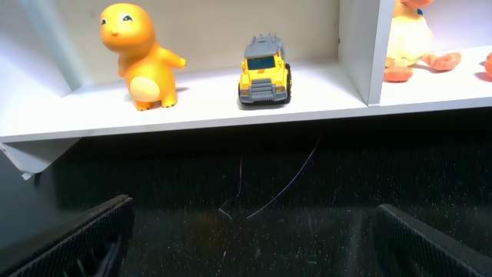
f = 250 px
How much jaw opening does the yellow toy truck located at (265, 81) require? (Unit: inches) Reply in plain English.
The span of the yellow toy truck located at (265, 81) from edge to edge is 2.3 inches.
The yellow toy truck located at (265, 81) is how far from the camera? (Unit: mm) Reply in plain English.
Relative to the camera, the yellow toy truck located at (265, 81) sits at a depth of 283 millimetres.
